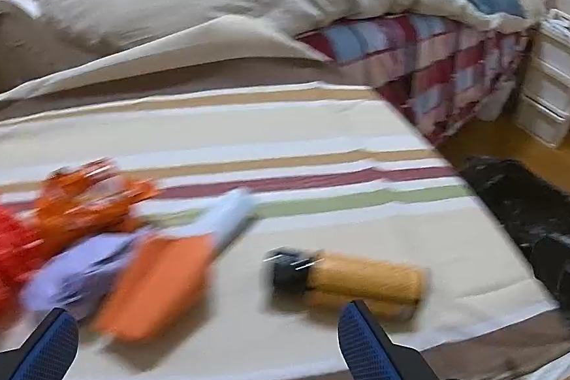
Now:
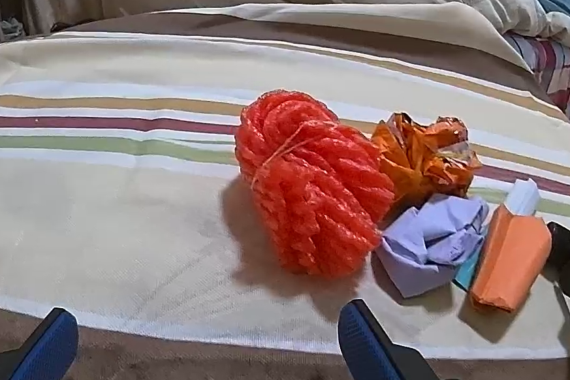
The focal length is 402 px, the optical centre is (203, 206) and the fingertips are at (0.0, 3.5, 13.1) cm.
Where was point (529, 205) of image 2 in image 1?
[228, 217]
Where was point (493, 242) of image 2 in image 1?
[131, 274]
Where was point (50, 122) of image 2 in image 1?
out of view
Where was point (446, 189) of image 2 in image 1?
[90, 230]
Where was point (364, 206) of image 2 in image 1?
out of view
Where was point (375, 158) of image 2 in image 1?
[3, 223]
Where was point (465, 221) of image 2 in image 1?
[102, 257]
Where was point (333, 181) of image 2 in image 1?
out of view
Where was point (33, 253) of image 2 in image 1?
out of view
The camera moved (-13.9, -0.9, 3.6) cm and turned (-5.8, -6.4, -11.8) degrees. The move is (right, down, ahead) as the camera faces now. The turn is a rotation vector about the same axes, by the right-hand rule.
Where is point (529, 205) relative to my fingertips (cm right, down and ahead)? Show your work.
In image 1: (228, 217)
Lens distortion: too large to triangulate
Estimated depth ~ 16.5 cm
Right of the camera ~ 17.8 cm
Down from the camera ~ -0.1 cm
Offset = (right, down, depth) - fingertips = (17.8, -0.1, 16.5) - (0.0, 3.5, 13.1) = (17.8, -3.6, 3.4) cm
Is that point where the fingertips would close? no
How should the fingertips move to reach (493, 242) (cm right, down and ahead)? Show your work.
In image 1: (131, 274)
Lens distortion: too large to triangulate
Estimated depth ~ 13.7 cm
Right of the camera ~ 12.3 cm
Down from the camera ~ 1.5 cm
Offset = (right, down, depth) - fingertips = (12.3, 1.5, 13.7) - (0.0, 3.5, 13.1) = (12.3, -2.0, 0.6) cm
Is that point where the fingertips would close? no
